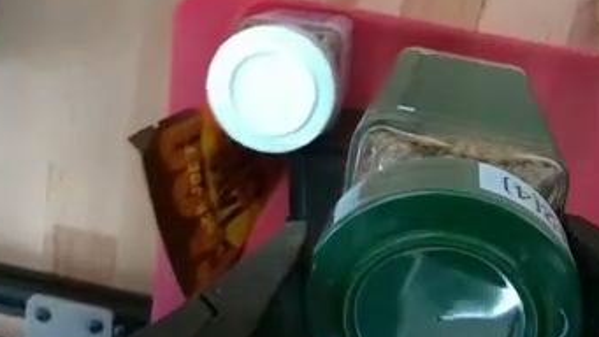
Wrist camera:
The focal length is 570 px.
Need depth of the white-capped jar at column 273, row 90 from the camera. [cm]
The white-capped jar at column 273, row 90 lies at roughly 19.7cm from the camera.
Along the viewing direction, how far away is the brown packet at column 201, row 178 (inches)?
In this image, the depth of the brown packet at column 201, row 178 is roughly 8.9in.
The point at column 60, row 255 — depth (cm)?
In camera coordinates, the point at column 60, row 255 has a depth of 36.6cm.
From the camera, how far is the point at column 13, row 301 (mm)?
The range from the camera to the point at column 13, row 301 is 358mm.
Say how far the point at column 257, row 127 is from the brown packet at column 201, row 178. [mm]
Between the point at column 257, row 127 and the brown packet at column 201, row 178, the distance is 39mm.
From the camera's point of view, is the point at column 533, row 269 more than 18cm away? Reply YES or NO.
NO
